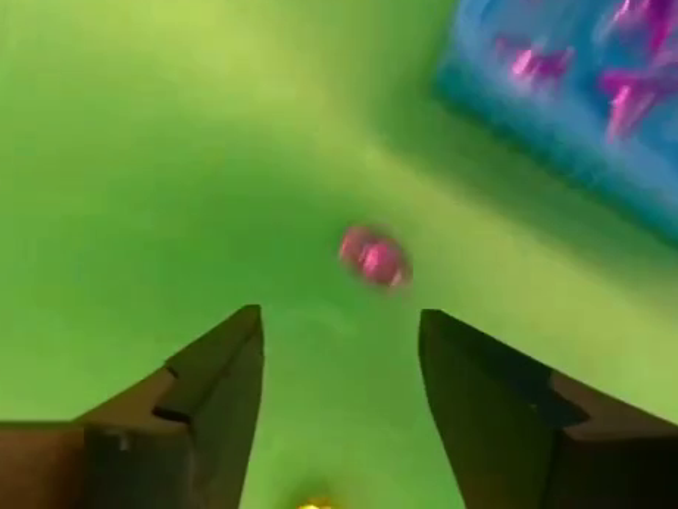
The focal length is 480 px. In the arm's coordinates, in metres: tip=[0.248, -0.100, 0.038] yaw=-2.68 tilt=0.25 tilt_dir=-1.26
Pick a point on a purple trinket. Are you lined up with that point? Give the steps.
Purple trinket: pixel (374, 256)
Going straight down, the gripper lands at: (336, 302)
Error right in the image ≈ 0.011 m
Error up in the image ≈ 0.013 m
Image right, in the arm's axes = (cos(yaw), sin(yaw)) = (cos(-2.68), sin(-2.68)) = (-0.895, -0.445)
Image up, in the arm's axes = (-sin(yaw), cos(yaw)) = (0.445, -0.895)
Move = error right × image right + error up × image up = 0.011 × (-0.895, -0.445) + 0.013 × (0.445, -0.895) = (-0.004, -0.017) m
New position = tip + move = (0.248, -0.100) + (-0.004, -0.017) = (0.244, -0.117) m
Length of the move = √((-0.004)² + (-0.017)²) = 0.017 m
Lined up (within 0.02 m)? 0.017 < 0.02, so yes
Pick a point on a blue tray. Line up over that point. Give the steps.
Blue tray: pixel (621, 81)
Going straight down, the gripper lands at: (336, 302)
Error right in the image ≈ 0.075 m
Error up in the image ≈ 0.061 m
Image right, in the arm's axes = (cos(yaw), sin(yaw)) = (cos(-2.68), sin(-2.68)) = (-0.895, -0.445)
Image up, in the arm's axes = (-sin(yaw), cos(yaw)) = (0.445, -0.895)
Move = error right × image right + error up × image up = 0.075 × (-0.895, -0.445) + 0.061 × (0.445, -0.895) = (-0.040, -0.088) m
New position = tip + move = (0.248, -0.100) + (-0.040, -0.088) = (0.208, -0.188) m
Length of the move = √((-0.040)² + (-0.088)²) = 0.097 m
Lined up before the move (within 0.02 m)? 0.097 ≥ 0.02, so no
